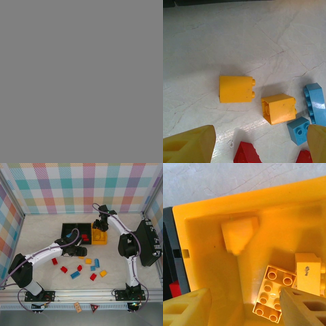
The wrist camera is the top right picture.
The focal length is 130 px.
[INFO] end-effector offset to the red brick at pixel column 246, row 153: 1.8 cm left, 8.6 cm down and 4.5 cm forward
